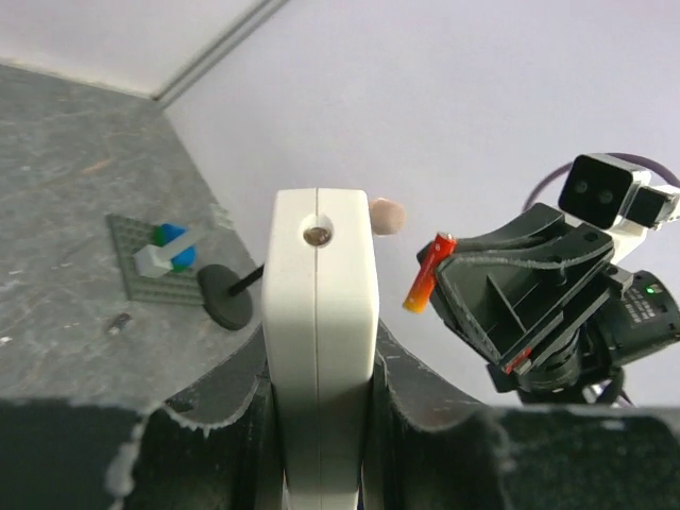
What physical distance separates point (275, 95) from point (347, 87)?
14.2cm

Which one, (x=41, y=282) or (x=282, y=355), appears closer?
(x=282, y=355)

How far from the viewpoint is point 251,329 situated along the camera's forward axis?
0.758m

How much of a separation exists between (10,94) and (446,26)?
0.659 m

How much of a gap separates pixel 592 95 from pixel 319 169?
1.541ft

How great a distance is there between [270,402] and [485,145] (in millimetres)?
783

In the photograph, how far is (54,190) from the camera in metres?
0.553

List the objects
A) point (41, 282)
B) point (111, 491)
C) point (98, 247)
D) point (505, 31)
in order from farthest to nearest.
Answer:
point (505, 31) > point (98, 247) > point (41, 282) > point (111, 491)

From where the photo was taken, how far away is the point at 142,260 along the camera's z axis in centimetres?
58.6

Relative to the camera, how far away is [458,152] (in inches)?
31.34

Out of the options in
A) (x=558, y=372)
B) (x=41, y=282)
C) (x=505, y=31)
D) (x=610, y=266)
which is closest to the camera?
(x=610, y=266)

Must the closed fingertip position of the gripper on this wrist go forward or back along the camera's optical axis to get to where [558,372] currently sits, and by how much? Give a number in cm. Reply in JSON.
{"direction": "forward", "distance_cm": 18.3}

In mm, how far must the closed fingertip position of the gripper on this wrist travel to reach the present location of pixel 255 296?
689

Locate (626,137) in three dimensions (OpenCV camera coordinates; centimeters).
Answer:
(45.1, -18.5, 72.5)

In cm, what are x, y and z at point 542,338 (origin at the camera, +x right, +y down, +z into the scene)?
(11.9, 4.9, 27.0)

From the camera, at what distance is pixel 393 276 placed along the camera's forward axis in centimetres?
85.6

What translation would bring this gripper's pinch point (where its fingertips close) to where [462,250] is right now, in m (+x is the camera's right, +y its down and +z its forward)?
(0.069, -0.022, 0.091)

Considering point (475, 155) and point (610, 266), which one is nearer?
point (610, 266)

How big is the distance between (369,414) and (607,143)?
2.652ft

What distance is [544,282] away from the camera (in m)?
0.273

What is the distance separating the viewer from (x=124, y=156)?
0.708 metres

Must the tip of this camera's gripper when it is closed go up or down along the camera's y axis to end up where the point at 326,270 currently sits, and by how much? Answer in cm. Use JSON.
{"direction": "up", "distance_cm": 1.7}

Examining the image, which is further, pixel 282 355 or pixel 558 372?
pixel 558 372

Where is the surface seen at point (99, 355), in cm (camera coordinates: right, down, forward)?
(-26.2, 10.9, 48.9)

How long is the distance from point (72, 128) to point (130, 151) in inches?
3.97

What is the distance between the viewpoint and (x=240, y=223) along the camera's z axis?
92.0cm

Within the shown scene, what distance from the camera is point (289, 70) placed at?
0.853 meters
